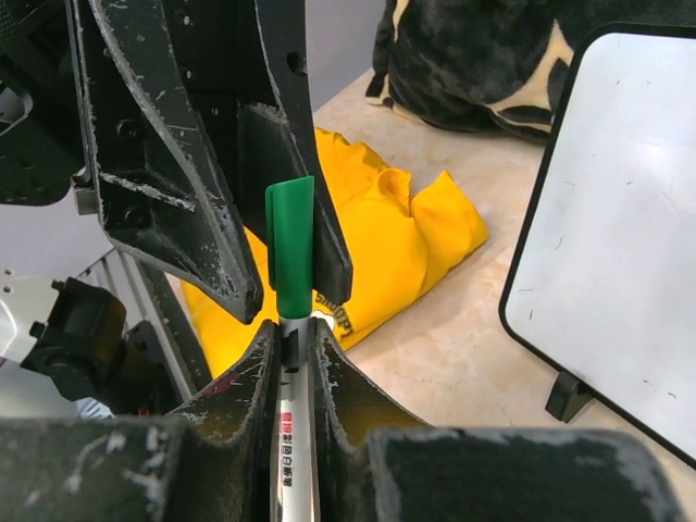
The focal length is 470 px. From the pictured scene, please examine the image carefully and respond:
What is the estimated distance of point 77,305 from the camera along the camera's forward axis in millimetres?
397

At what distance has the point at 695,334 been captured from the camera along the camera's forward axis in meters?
0.256

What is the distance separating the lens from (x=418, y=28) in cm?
48.7

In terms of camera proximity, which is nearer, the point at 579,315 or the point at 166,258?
the point at 166,258

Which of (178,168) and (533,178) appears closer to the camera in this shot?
(178,168)

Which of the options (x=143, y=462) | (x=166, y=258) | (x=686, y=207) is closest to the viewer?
(x=143, y=462)

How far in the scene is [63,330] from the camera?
379 millimetres

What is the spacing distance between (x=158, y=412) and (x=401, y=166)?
382 millimetres

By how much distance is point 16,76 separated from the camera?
210mm

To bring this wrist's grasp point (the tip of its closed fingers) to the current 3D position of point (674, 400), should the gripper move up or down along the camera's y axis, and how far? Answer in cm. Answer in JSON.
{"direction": "down", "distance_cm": 5.5}

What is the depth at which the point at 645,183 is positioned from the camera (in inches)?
10.34

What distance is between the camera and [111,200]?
0.502 feet

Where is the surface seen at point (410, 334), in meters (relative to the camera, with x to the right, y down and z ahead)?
(0.054, 0.064, 0.418)

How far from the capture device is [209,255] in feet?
0.417

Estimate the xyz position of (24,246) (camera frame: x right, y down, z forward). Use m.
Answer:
(-0.471, -0.022, 0.644)

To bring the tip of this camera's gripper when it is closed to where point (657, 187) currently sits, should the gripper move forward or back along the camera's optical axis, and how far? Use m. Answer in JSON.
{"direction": "forward", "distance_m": 0.110}

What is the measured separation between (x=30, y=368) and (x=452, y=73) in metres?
0.480

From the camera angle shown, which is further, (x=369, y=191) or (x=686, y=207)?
(x=369, y=191)

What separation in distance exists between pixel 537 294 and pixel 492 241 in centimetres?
12.2

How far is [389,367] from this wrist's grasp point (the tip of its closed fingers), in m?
0.272

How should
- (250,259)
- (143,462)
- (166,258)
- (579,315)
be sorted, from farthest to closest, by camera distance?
(579,315) > (166,258) > (250,259) > (143,462)

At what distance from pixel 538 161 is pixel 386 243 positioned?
0.197 m

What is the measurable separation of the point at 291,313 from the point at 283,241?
2.1 cm

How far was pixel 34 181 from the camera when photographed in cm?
24.3

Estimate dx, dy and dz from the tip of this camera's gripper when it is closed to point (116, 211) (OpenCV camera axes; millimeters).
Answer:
(-64, -39, 8)

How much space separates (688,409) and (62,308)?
45.1 centimetres

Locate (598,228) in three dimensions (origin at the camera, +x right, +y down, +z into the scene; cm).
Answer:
(14.7, -1.9, 28.9)
